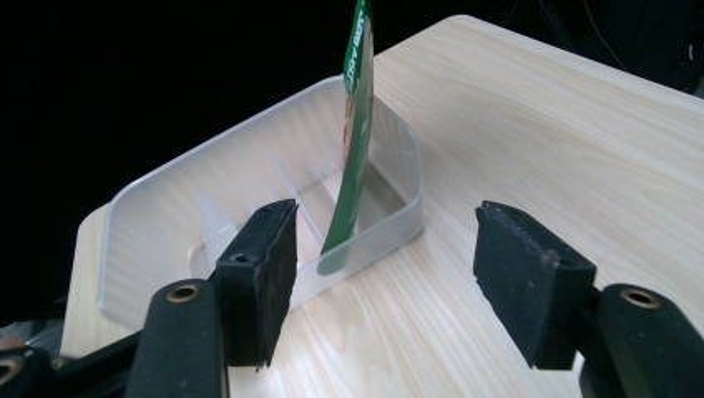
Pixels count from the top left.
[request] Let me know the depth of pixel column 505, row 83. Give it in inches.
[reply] 15.6
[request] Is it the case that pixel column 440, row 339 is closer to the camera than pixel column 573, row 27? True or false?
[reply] true
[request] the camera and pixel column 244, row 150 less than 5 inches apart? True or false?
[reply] false
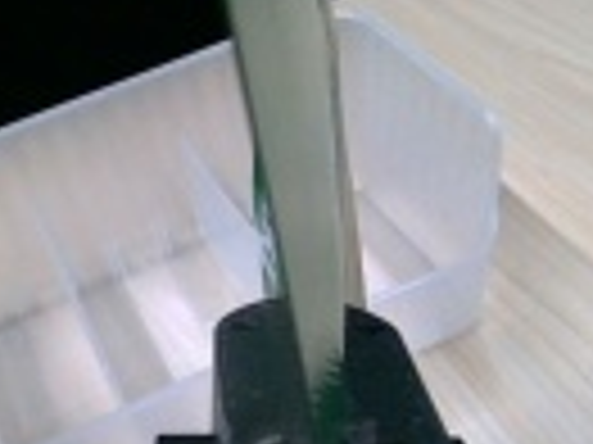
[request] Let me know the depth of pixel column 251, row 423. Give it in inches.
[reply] 3.2
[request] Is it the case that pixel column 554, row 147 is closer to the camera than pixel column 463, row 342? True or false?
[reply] false
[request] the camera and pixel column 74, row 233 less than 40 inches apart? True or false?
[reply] true
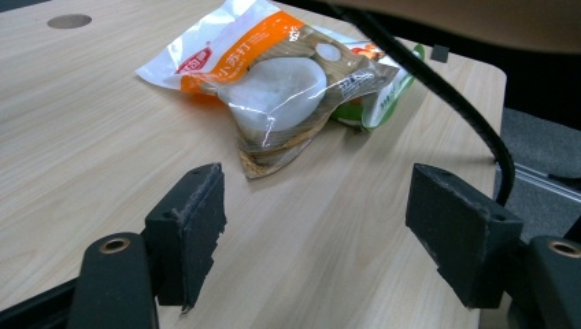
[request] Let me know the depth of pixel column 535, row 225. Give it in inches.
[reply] 40.1
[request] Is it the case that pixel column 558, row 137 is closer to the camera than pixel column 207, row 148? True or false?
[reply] false
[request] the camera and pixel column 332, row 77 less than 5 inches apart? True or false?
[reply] false
